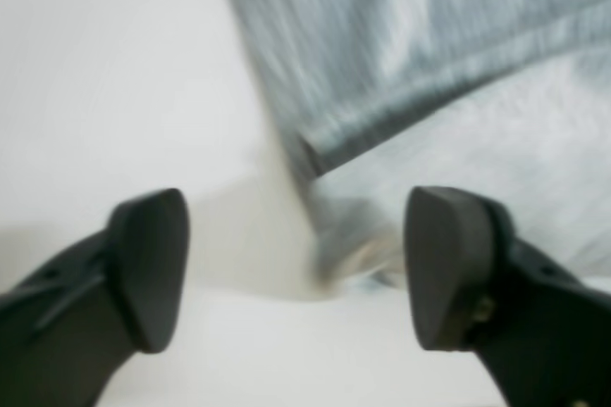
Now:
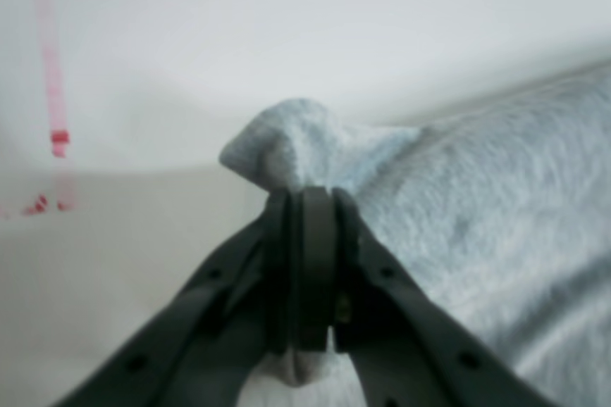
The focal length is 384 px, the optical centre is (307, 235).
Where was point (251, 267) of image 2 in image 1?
on the gripper
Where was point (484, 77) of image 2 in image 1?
out of view
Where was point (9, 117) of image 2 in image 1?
out of view
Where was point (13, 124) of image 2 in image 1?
out of view
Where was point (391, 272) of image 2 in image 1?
on the gripper
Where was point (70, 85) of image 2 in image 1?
out of view
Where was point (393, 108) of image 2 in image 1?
out of view
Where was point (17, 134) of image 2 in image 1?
out of view
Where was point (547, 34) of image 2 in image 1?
out of view
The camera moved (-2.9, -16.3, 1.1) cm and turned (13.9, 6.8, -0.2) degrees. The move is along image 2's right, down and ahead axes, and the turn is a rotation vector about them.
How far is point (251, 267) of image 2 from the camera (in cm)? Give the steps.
In image 1: it moves with the camera, so can't triangulate
Depth by eye ≈ 9.1 cm
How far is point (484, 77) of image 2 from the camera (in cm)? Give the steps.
In image 1: out of view, so can't triangulate
Depth by eye ≈ 21.5 cm
